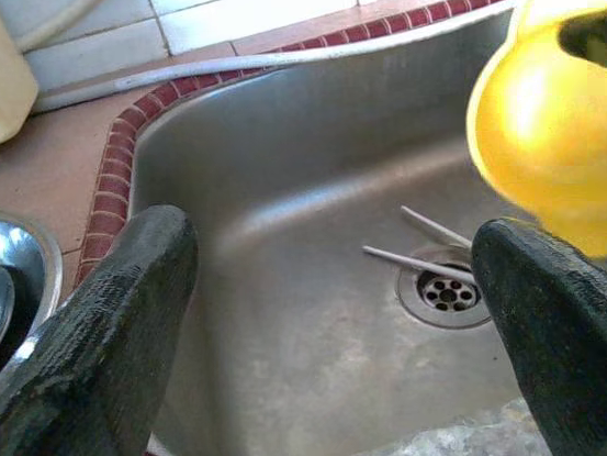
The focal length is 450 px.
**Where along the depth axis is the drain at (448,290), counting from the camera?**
35.7 cm

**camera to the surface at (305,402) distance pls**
30.0 cm

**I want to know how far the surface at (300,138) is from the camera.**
39.7 cm

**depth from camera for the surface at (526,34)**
19.8 cm

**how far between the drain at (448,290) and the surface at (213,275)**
19.4 cm

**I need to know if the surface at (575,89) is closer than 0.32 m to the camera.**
yes

